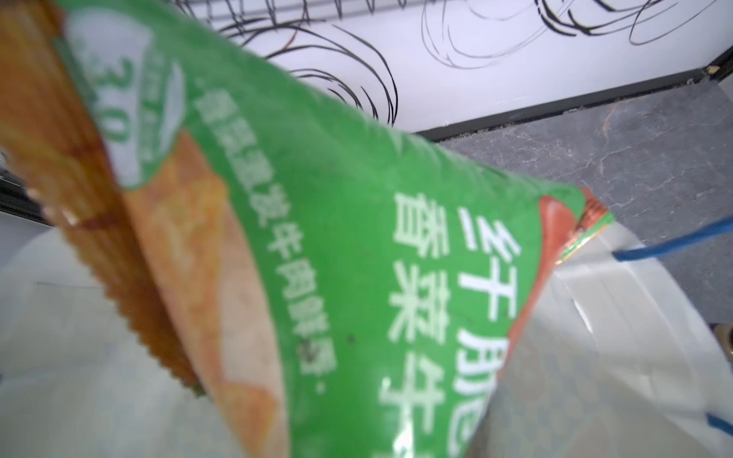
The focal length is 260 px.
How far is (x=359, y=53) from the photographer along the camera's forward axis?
1.072 feet

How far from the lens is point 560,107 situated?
0.463 m

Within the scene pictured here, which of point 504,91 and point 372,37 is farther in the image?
point 504,91

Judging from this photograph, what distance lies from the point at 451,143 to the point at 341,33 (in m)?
0.233

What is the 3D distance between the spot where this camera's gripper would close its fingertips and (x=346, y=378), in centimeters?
5.2

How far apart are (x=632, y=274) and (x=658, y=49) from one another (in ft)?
1.803

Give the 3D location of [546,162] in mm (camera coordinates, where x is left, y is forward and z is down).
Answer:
(-296, 417, -106)

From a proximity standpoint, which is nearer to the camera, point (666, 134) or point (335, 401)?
point (335, 401)

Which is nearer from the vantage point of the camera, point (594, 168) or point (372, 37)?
point (372, 37)

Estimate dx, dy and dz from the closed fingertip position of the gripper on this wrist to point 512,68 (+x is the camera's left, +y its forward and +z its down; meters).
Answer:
(-0.227, 0.297, -0.285)

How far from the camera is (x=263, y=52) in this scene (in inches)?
11.92

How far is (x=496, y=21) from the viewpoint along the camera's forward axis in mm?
325

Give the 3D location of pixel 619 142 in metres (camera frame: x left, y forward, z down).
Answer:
(-0.421, 0.422, -0.139)

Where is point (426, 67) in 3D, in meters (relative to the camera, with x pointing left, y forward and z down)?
(-0.088, 0.362, -0.217)

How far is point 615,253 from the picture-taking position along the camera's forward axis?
122mm

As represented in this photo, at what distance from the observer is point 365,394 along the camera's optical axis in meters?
0.049

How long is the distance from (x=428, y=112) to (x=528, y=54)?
15.4cm

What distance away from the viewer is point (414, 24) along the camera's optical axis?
30.8 cm

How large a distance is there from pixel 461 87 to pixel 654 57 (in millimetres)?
337

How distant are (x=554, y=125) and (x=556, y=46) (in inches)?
4.46

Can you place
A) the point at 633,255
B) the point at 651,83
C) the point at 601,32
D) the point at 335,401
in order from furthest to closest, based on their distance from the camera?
the point at 651,83, the point at 601,32, the point at 633,255, the point at 335,401

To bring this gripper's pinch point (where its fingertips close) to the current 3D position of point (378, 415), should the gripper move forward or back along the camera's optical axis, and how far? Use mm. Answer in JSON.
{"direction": "back", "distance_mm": 44}

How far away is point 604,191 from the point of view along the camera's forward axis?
399 millimetres

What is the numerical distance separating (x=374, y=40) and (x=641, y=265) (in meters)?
0.329

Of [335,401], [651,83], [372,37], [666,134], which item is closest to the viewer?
[335,401]

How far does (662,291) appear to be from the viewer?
0.114 metres
